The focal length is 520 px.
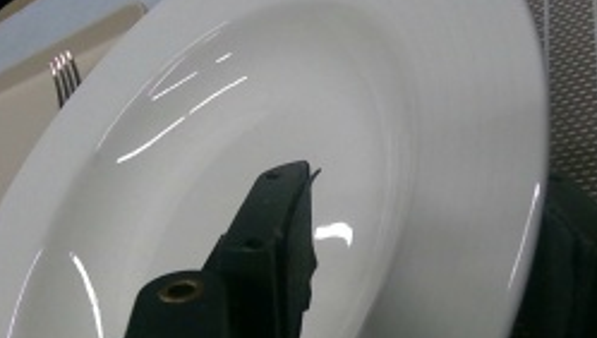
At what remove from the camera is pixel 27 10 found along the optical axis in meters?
0.530

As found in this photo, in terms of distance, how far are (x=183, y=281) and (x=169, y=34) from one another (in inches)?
5.90

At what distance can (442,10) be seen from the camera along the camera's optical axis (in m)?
0.114

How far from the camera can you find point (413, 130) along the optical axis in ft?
0.361

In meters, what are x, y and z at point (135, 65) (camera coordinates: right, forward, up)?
(-0.062, 0.213, 0.040)

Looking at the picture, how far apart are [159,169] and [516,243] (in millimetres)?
156

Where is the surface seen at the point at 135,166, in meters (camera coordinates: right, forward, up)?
(-0.061, 0.210, 0.001)

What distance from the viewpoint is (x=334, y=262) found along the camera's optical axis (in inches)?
5.07

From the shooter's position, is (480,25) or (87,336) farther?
(87,336)

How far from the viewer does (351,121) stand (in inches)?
5.91

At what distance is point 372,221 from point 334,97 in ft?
0.152

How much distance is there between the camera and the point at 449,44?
0.108 metres

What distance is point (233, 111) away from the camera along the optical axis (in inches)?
7.67

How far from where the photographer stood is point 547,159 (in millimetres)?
80

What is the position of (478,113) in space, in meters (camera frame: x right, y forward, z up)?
(0.034, 0.095, 0.010)

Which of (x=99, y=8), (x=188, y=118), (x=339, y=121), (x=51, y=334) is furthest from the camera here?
(x=99, y=8)

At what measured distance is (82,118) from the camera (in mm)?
219

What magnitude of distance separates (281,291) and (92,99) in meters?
0.167

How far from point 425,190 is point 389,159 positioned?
33 mm

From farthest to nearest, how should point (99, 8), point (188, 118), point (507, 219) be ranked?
1. point (99, 8)
2. point (188, 118)
3. point (507, 219)

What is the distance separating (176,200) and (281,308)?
0.124 m

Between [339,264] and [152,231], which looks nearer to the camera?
[339,264]

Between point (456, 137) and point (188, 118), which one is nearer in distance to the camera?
point (456, 137)
